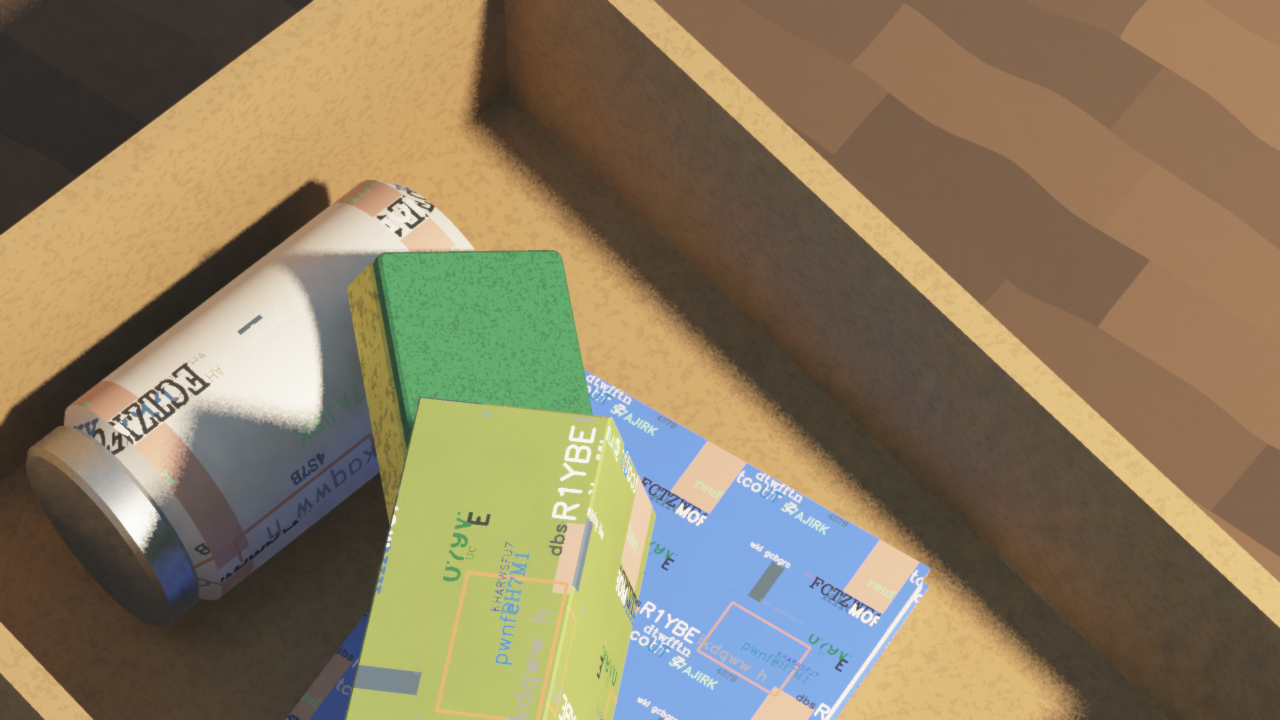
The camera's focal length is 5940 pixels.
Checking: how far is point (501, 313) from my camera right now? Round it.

Approximately 1.8 m.

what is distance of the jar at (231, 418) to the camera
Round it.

Approximately 1.8 m.

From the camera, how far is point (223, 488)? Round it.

Approximately 1.8 m.

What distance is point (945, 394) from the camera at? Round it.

Approximately 1.8 m.

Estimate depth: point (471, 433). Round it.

Approximately 1.7 m.

